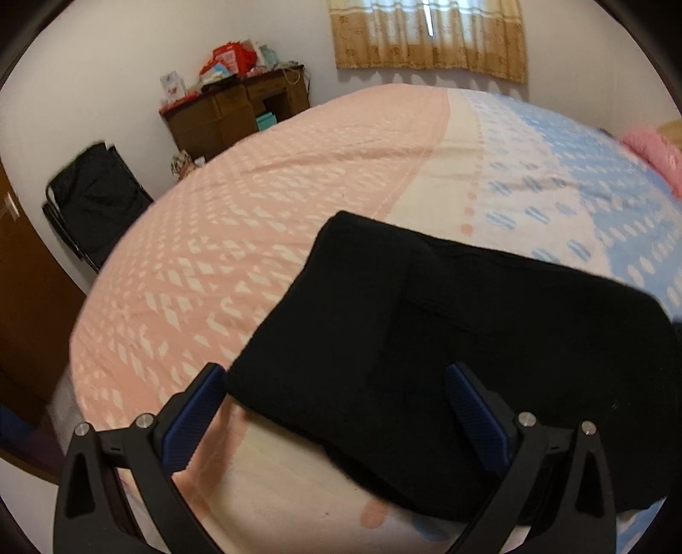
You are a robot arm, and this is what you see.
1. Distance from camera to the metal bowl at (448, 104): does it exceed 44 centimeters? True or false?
The camera can't see the metal bowl from here.
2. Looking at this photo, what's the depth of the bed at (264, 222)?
approx. 21.4 centimeters
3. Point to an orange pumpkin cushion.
I can't see the orange pumpkin cushion here.
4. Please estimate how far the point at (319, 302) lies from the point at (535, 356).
approx. 11.7 centimeters
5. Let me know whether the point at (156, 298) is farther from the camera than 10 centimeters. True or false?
true
